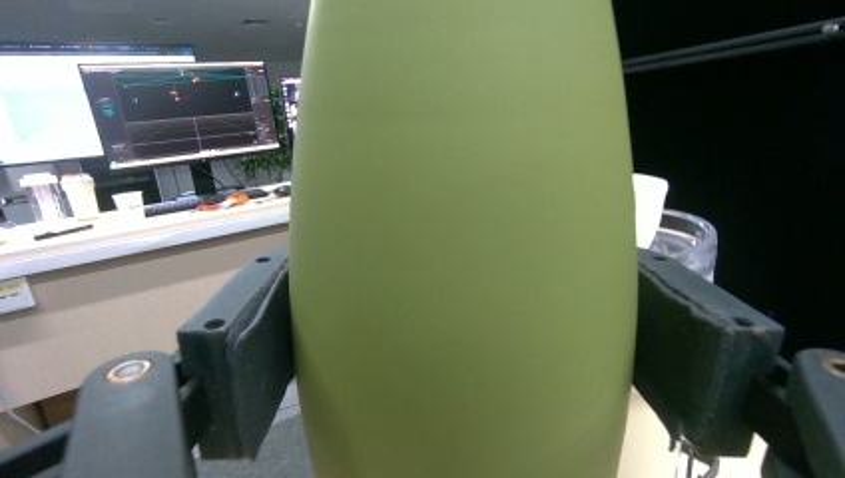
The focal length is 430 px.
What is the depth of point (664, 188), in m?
0.231
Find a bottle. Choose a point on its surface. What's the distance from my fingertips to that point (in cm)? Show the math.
Where the fingertips would meet: at (459, 268), depth ≈ 11.4 cm
Bottle: at (463, 247), depth ≈ 6.1 cm
Ahead = object depth − fingertip depth = 6.1 − 11.4 = -5.3 cm
Right of the fingertips ≈ -0.4 cm
Down from the fingertips ≈ -0.6 cm
Total distance = √(ahead² + right² + down²) = √((-5.3)² + (-0.4)² + (-0.6)²) = 5.3 cm
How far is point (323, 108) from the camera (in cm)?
6.6
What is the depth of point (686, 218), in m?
0.221
